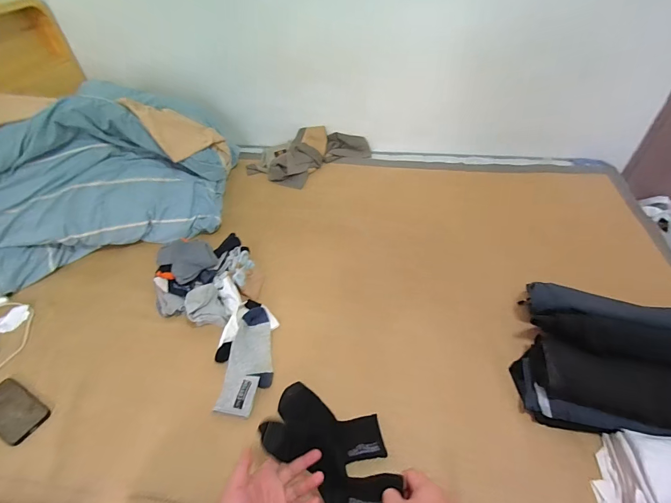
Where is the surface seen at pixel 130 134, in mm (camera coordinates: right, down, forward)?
(-541, -310, 907)

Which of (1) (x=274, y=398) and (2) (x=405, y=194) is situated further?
(2) (x=405, y=194)

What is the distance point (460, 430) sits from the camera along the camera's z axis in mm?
615

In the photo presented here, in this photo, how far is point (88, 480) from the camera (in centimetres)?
58.7

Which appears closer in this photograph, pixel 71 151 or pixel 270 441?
pixel 270 441

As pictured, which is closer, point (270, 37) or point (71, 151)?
point (71, 151)

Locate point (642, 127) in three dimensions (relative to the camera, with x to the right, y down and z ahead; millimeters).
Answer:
(933, -375, 1042)

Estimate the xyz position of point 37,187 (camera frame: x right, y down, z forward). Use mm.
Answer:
(-724, -156, 836)

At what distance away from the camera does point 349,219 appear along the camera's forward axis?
1.020 m

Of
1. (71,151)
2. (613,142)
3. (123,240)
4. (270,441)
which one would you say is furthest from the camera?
(613,142)

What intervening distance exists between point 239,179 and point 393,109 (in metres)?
0.617

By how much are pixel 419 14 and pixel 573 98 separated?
556 millimetres

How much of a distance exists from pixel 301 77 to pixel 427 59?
441 millimetres

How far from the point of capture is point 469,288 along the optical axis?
799 millimetres

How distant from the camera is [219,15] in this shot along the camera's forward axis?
112.7 cm

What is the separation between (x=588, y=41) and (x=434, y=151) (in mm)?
527

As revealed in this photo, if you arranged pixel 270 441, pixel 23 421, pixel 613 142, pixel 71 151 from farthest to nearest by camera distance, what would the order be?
pixel 613 142 → pixel 71 151 → pixel 23 421 → pixel 270 441

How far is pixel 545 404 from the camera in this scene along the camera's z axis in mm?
596

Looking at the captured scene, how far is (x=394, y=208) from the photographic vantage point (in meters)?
1.025

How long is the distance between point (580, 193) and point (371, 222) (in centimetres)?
62.4

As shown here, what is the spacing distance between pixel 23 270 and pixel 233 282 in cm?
53.9

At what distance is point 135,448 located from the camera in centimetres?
62.4

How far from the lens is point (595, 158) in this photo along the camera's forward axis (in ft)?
3.695
